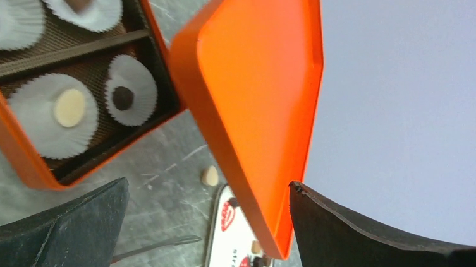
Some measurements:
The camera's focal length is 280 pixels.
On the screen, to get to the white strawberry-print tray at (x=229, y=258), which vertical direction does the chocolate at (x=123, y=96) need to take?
Down
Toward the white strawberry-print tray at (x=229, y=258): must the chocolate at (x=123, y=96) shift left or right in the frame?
Right
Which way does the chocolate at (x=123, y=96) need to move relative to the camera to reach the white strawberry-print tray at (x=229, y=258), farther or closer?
Farther
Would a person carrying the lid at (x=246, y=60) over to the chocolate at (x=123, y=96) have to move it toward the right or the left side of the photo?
Left
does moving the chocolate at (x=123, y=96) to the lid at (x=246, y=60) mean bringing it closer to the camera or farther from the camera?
Closer
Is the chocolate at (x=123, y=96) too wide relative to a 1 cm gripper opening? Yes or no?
Yes
